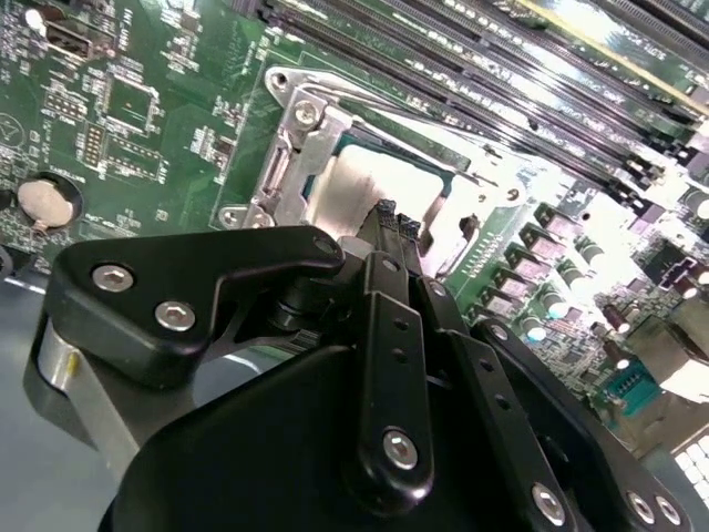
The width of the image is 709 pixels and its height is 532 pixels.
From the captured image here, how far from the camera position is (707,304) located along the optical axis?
18.1 cm

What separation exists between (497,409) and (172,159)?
14.1cm

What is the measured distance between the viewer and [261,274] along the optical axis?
0.09 m

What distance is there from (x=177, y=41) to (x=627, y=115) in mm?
152

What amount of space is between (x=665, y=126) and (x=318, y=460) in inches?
6.25

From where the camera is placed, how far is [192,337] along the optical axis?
6.9 cm

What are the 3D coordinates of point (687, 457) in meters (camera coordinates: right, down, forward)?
(0.141, 0.082, 0.184)

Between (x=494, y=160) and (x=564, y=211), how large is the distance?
3.7 centimetres

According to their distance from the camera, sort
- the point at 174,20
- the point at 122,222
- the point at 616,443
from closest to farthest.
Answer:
1. the point at 616,443
2. the point at 174,20
3. the point at 122,222

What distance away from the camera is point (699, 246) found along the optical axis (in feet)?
0.57

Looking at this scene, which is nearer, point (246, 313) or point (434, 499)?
point (434, 499)

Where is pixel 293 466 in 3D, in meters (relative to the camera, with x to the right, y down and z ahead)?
(-0.008, 0.028, 0.061)

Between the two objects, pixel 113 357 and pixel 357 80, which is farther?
pixel 357 80

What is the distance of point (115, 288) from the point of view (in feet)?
0.23

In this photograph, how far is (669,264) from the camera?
173mm

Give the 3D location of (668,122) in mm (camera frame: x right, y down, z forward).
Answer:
(107, -48, 147)

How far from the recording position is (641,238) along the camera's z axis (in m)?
0.17

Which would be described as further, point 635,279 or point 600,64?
point 635,279

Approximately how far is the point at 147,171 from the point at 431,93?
0.11m

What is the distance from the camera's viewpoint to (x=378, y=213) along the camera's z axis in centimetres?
16.0

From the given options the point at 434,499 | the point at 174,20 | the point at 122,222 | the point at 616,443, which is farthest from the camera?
the point at 122,222

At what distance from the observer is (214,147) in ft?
0.53

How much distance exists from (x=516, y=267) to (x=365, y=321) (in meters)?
0.11
